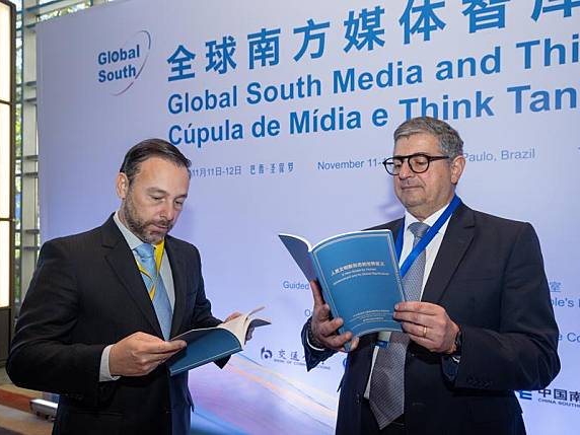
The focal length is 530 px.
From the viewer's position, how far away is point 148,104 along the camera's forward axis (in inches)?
138

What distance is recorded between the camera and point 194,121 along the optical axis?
3.32 meters

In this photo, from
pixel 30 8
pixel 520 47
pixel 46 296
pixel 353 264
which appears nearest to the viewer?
pixel 353 264

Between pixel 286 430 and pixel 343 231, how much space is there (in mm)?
1195

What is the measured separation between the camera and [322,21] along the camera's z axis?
2.86 meters

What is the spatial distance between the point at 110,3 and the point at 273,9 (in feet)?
4.28

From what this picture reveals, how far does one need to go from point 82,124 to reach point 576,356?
3.34 m

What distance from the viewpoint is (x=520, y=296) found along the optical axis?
1.53 metres

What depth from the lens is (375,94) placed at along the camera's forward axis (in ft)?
8.96

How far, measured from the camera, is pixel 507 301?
1556 millimetres

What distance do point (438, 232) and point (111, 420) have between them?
1167 millimetres

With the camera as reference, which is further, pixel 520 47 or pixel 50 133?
pixel 50 133

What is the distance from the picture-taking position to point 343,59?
281 centimetres

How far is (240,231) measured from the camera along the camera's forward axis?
3.14 metres

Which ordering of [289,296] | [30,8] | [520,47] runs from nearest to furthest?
[520,47], [289,296], [30,8]

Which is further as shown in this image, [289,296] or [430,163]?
[289,296]

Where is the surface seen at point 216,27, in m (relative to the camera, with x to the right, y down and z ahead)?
(-0.45, -1.15, 3.23)

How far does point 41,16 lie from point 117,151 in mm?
6308

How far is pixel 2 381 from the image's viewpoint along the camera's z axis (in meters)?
5.44

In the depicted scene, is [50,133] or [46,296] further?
[50,133]

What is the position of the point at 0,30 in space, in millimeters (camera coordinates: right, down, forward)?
(-3370, -2172, 6180)

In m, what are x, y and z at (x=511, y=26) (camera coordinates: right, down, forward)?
(1.00, -0.86, 2.40)

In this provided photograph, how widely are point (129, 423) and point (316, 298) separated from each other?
2.24ft
